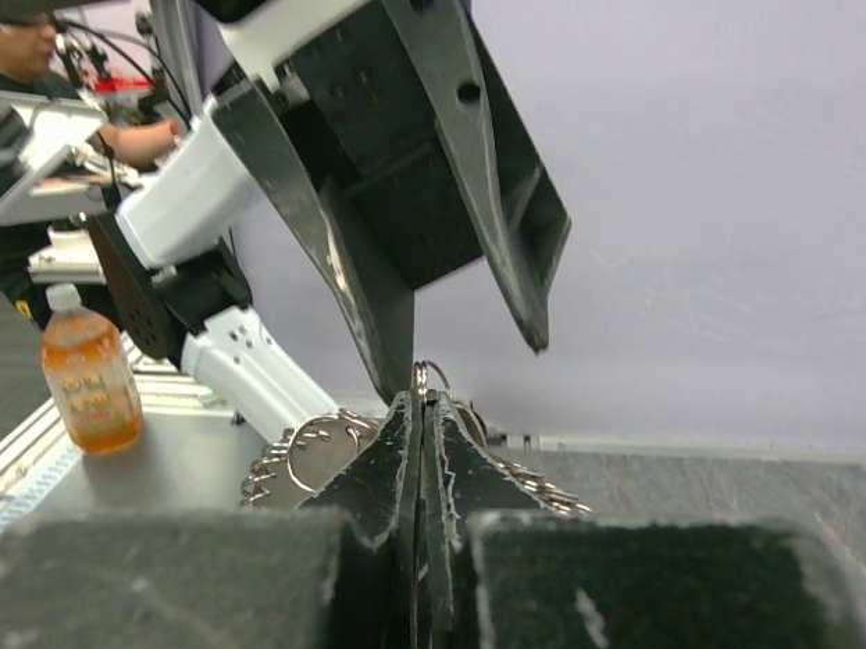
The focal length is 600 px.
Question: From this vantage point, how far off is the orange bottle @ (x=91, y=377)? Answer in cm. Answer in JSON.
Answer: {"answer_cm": 67.6}

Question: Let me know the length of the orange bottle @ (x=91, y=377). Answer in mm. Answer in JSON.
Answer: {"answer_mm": 206}

